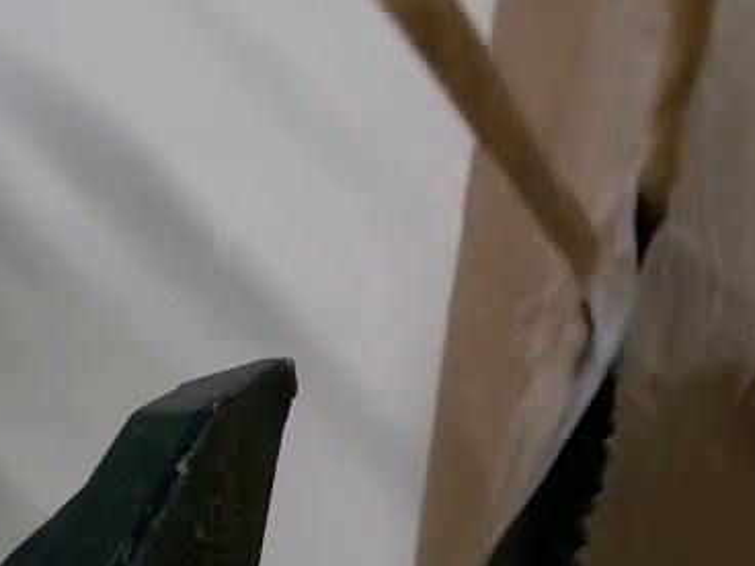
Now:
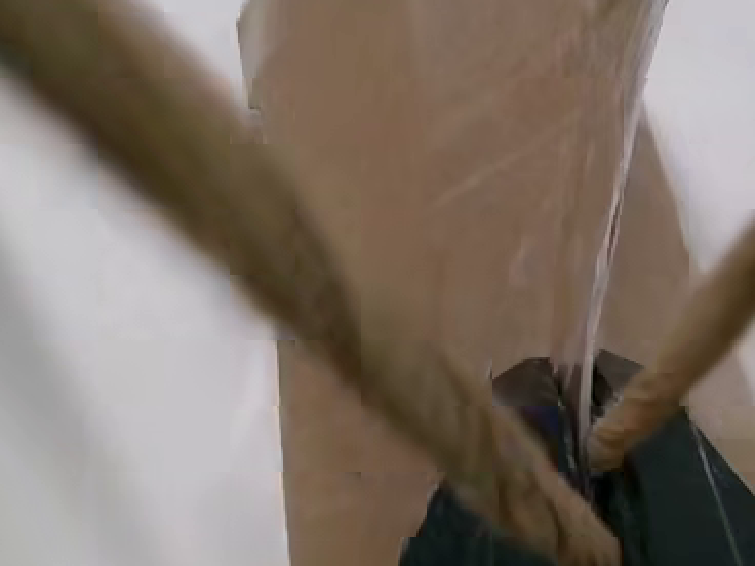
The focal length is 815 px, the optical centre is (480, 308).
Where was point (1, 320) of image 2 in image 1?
[221, 294]
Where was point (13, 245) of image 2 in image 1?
[212, 227]
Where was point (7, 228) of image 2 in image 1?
[203, 214]
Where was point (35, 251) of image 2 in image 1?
[231, 226]
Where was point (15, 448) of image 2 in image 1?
hidden
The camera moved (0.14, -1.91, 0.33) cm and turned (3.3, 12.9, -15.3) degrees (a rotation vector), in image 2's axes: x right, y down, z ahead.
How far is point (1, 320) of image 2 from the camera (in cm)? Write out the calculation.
Match in image 1: (221, 294)
Lens distortion: small
Without the rotation = (221, 294) rotated by (-3.3, -12.9, 15.3) degrees = (11, 241)
Disparity in y = 241 − 320 = -79 px
Pixels from centre = 241 − 308 = -67 px
Depth = (focal length × move down − pixels from centre × move ahead) / disparity = (815 × (-1.91) − (-67) × 0.33) / (-79) = (-1556.65 − (-22.11)) / (-79) = -1534.54 / (-79) = 19.4 cm
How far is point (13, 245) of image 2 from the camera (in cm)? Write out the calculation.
Match in image 1: (212, 227)
Lens distortion: small
Without the rotation = (212, 227) rotated by (-3.3, -12.9, 15.3) degrees = (23, 168)
Disparity in y = 168 − 245 = -77 px
Pixels from centre = 168 − 308 = -140 px
Depth = (focal length × move down − pixels from centre × move ahead) / disparity = (815 × (-1.91) − (-140) × 0.33) / (-77) = (-1556.65 − (-46.2)) / (-77) = -1510.45 / (-77) = 19.6 cm
